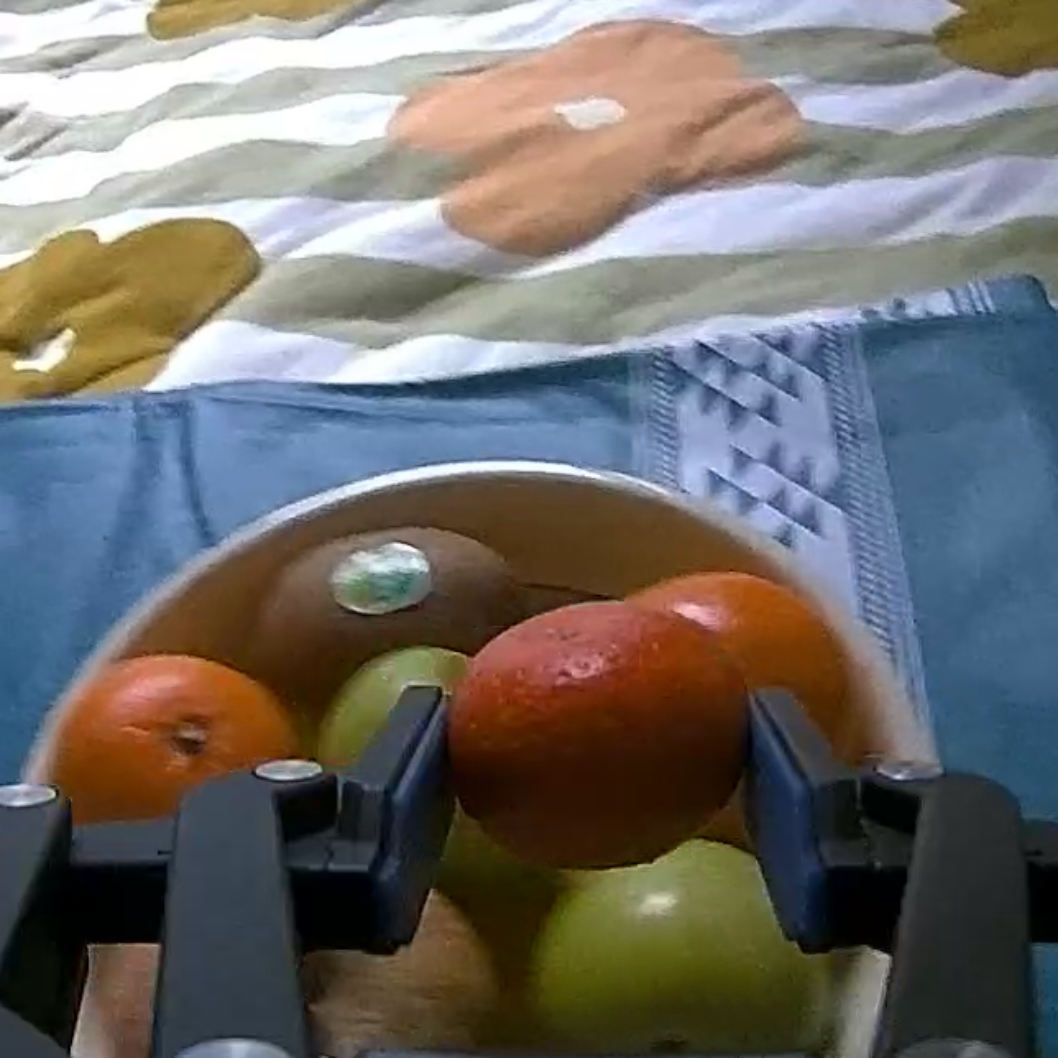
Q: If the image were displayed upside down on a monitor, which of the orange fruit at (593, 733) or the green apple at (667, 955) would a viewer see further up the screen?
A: the green apple
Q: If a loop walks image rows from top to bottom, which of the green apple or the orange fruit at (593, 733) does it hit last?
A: the green apple
